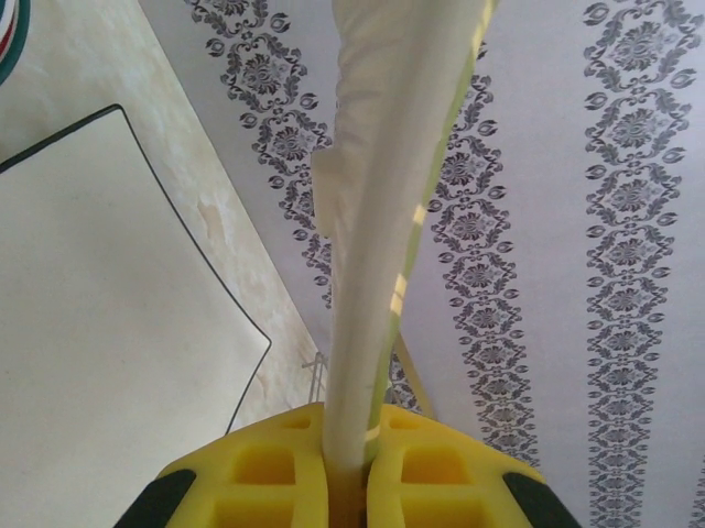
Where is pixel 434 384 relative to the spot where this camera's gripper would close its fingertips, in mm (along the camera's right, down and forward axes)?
(112, 113, 452)

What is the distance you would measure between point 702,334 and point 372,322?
527mm

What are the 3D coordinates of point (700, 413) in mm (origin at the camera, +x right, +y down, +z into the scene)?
(421, 173, 508)

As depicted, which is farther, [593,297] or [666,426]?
[666,426]

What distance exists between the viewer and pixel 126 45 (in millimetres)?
301

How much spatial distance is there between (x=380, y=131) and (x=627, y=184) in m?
0.384

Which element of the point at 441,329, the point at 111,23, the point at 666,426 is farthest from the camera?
the point at 666,426

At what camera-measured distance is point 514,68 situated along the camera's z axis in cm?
31.6

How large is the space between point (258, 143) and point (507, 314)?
30.4 cm

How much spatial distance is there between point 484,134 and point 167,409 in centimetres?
31.1

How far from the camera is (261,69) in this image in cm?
34.0

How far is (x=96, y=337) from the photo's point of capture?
0.241 m

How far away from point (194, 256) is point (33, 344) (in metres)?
0.139

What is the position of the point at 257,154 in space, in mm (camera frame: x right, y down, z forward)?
(-78, -100, 384)

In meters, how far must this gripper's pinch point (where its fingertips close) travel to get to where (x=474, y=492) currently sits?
0.039

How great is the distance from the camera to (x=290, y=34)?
323mm

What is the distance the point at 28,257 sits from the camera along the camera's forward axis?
21.2cm

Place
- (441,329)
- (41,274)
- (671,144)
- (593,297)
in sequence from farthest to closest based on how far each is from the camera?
(441,329), (593,297), (671,144), (41,274)

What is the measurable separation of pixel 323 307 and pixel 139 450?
0.258 meters

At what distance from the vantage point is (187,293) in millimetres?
321

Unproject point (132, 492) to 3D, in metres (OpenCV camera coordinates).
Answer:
(-0.122, 0.129, 0.246)

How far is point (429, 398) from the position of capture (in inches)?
22.20

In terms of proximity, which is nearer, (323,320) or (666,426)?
(323,320)

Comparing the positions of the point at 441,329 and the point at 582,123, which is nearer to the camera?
the point at 582,123

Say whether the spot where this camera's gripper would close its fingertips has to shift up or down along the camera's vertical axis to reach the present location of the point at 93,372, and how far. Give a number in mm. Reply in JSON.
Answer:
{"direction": "down", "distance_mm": 23}

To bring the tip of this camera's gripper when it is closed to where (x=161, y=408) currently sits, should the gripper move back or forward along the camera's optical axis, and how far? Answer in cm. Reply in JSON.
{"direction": "forward", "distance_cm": 18.4}

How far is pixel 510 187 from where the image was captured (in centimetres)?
37.3
